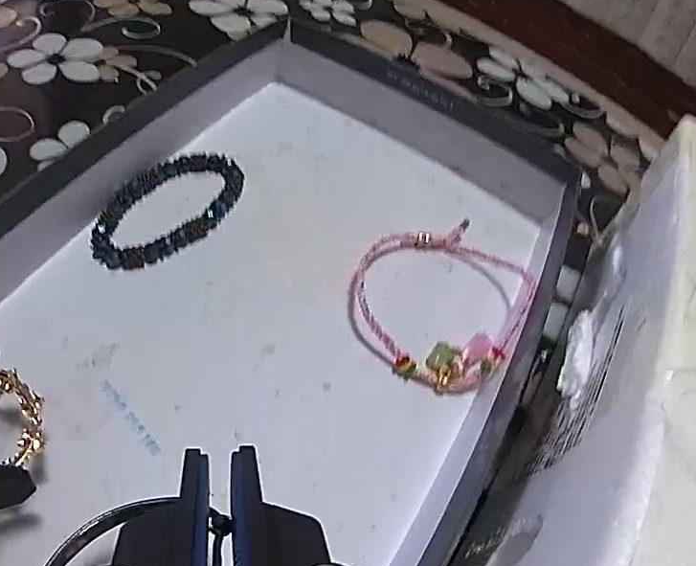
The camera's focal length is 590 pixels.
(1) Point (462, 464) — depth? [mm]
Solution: Looks like 182 millimeters.
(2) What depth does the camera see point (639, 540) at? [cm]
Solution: About 9.2 centimeters.
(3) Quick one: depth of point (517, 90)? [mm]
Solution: Maybe 390 millimeters.
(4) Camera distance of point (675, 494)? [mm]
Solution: Approximately 100 millimeters.
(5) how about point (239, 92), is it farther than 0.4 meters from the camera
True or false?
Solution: False.
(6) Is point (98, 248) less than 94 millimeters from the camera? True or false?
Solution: False.
